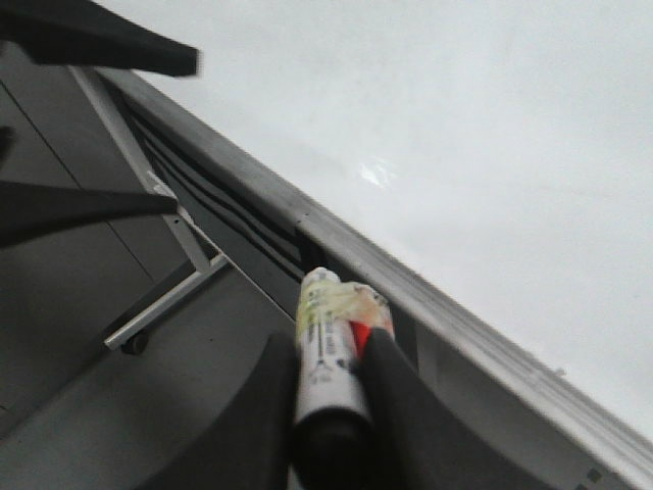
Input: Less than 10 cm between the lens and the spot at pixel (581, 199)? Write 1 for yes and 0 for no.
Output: 0
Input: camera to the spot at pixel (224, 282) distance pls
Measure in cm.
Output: about 139.8 cm
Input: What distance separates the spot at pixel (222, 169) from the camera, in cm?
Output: about 35.4 cm
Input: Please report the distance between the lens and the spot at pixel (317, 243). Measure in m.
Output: about 0.294 m
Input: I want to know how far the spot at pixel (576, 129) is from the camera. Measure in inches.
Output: about 8.4 in
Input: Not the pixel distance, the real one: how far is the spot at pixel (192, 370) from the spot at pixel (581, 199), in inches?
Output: about 46.4 in
